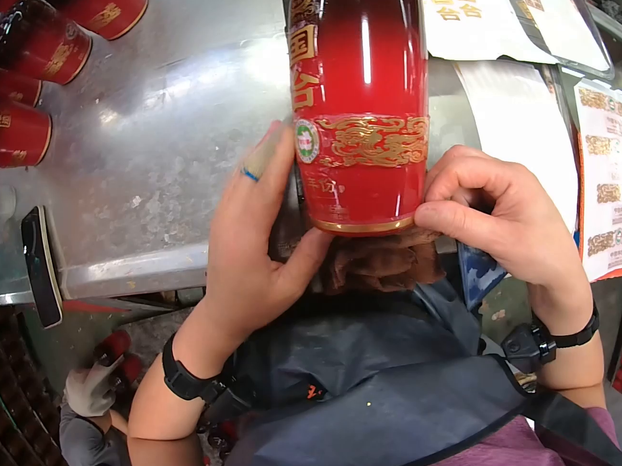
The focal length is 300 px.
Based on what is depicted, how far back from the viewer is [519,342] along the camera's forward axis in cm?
18.5

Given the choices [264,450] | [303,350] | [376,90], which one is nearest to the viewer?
[376,90]

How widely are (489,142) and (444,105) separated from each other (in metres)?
0.060

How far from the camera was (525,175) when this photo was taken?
143 millimetres

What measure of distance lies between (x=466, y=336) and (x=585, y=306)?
7.40 inches

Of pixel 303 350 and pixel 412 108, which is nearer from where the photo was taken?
pixel 412 108

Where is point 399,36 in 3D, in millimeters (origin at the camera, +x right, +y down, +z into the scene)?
(45, -115, 138)

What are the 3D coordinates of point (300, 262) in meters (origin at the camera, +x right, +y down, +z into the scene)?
(-0.007, 0.020, 0.203)

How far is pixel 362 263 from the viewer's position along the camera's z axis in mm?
222

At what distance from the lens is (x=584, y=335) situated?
6.26 inches

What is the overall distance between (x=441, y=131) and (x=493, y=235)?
0.143 meters

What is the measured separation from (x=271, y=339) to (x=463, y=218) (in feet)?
0.703

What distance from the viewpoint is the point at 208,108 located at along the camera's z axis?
254mm

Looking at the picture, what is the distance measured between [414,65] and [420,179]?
0.072m

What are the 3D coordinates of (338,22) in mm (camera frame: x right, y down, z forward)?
(10, -116, 133)

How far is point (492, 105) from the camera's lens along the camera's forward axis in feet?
0.812

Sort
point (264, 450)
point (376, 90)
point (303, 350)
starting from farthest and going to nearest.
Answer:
1. point (303, 350)
2. point (264, 450)
3. point (376, 90)

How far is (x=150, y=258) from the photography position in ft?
0.883

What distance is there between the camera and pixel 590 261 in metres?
0.253

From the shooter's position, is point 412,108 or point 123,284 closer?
point 412,108

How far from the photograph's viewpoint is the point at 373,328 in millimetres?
268

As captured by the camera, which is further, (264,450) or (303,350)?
(303,350)

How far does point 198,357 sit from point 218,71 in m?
0.264
